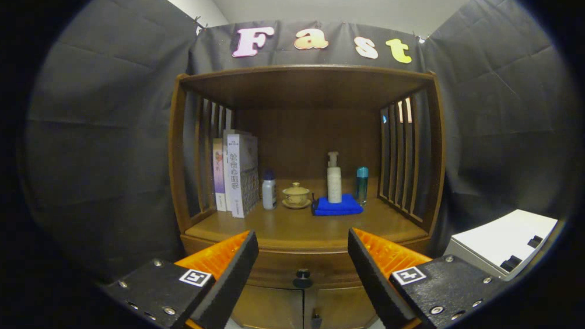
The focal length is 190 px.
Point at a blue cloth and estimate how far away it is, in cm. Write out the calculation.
Location: (349, 207)
Endpoints: (317, 205), (358, 203)
Span in pixels = sqrt((358 - 317)^2 + (205 - 203)^2) = 41 px
Real span: about 11.7 cm
Depth = focal length * real span / span in pixels = 190 * 11.7 / 41 = 54.2 cm
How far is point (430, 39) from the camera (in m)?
0.978
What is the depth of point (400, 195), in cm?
48.7
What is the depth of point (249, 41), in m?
1.126
